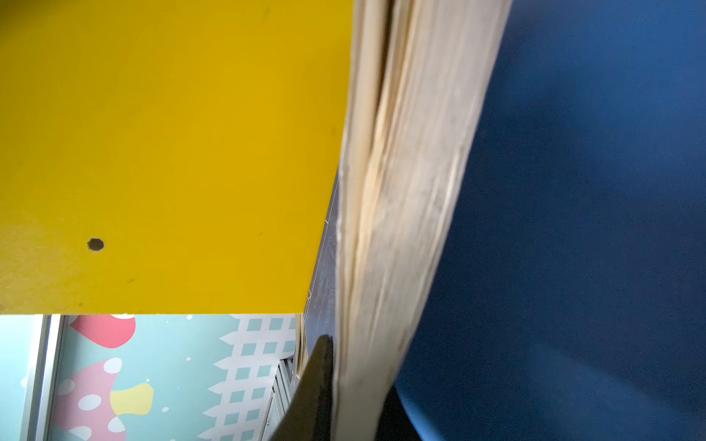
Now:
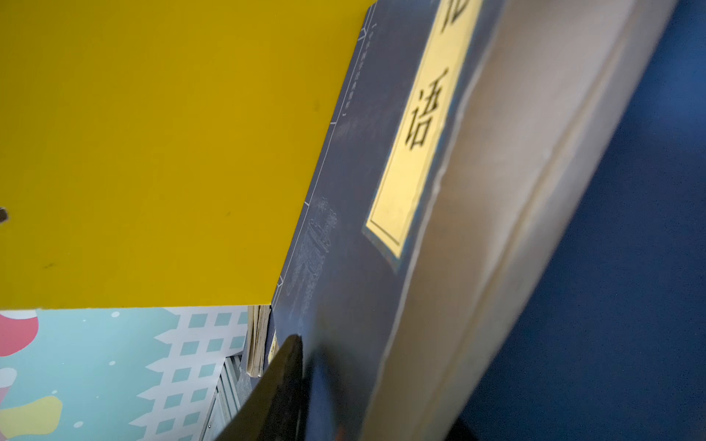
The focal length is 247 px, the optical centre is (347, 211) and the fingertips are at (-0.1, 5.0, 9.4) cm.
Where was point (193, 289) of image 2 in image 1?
[235, 299]
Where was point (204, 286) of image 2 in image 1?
[244, 295]
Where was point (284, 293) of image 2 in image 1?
[312, 306]
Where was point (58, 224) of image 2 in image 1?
[136, 249]
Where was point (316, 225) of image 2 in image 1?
[332, 243]
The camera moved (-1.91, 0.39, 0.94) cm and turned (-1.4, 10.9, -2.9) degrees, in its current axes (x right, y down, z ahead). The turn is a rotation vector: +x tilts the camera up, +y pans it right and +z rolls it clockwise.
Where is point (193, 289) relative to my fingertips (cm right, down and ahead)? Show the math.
In image 1: (235, 299)
Lens distortion: small
Without the rotation = (235, 299) rotated by (1.4, -10.9, 2.9) degrees = (169, 294)
Shift in x = 169 − 193 = -24 px
Pixels from centre = 169 − 347 = -178 px
Depth = (focal length × move right − pixels from centre × move ahead) ÷ shift = (247 × (-1.91) − (-178) × 0.94) ÷ (-24) = (-471.77 − (-167.32)) ÷ (-24) = -304.45 ÷ (-24) = 12.7 cm
Right of the camera ≈ -7.9 cm
Down from the camera ≈ 3.8 cm
From the fingertips = (right, down, depth) − fingertips = (-7.9, 3.8, 12.7) − (-0.1, 5.0, 9.4) = (-7.8, -1.2, 3.3) cm
Is that point where the fingertips would close? no
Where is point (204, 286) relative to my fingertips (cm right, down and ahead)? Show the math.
In image 1: (244, 295)
Lens distortion: small
Without the rotation = (244, 295) rotated by (1.4, -10.9, 2.9) degrees = (180, 290)
Shift in x = 180 − 204 = -24 px
Pixels from centre = 180 − 347 = -167 px
Depth = (focal length × move right − pixels from centre × move ahead) ÷ shift = (247 × (-1.91) − (-167) × 0.94) ÷ (-24) = (-471.77 − (-156.98)) ÷ (-24) = -314.79 ÷ (-24) = 13.1 cm
Right of the camera ≈ -7.6 cm
Down from the camera ≈ 3.7 cm
From the fingertips = (right, down, depth) − fingertips = (-7.6, 3.7, 13.1) − (-0.1, 5.0, 9.4) = (-7.5, -1.3, 3.7) cm
Is that point where the fingertips would close? no
